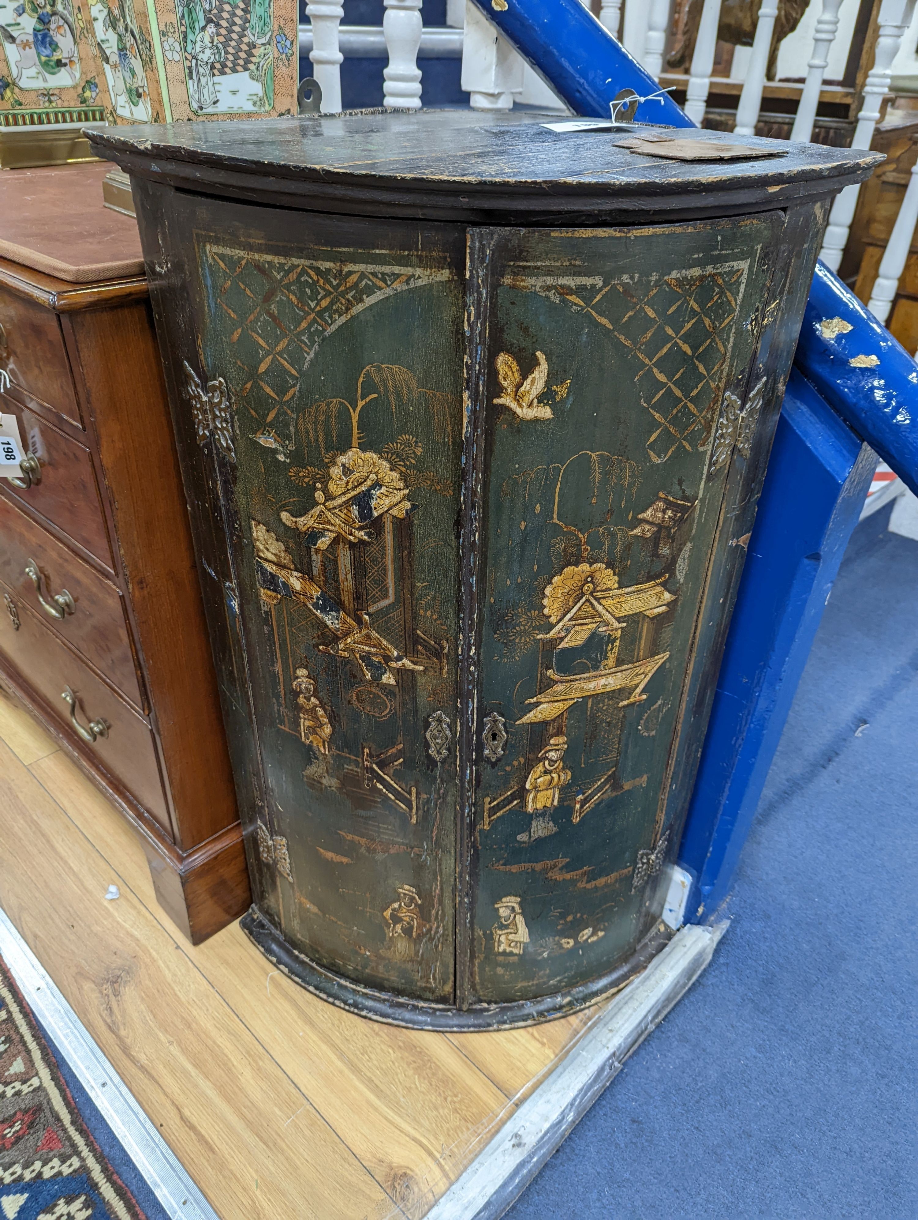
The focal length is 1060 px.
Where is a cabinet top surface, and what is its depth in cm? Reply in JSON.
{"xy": [472, 159], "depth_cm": 89.5}
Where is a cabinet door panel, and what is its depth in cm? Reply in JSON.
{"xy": [344, 569], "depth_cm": 102.0}
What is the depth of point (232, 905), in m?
1.496
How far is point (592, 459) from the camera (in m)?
0.940
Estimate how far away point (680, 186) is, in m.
0.823
